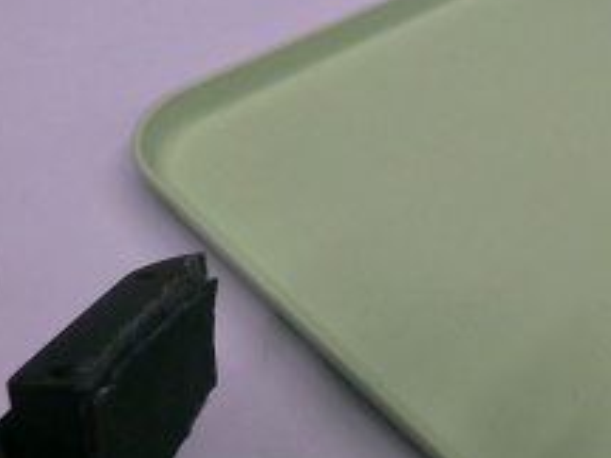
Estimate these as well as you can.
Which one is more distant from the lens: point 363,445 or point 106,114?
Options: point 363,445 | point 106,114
point 106,114
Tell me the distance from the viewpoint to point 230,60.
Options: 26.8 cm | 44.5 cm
26.8 cm
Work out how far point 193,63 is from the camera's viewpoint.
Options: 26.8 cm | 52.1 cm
26.8 cm
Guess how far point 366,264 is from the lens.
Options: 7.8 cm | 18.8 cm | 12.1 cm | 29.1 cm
18.8 cm
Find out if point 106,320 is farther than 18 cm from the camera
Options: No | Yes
No
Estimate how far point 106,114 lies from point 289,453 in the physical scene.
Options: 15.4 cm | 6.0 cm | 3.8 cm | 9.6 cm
15.4 cm
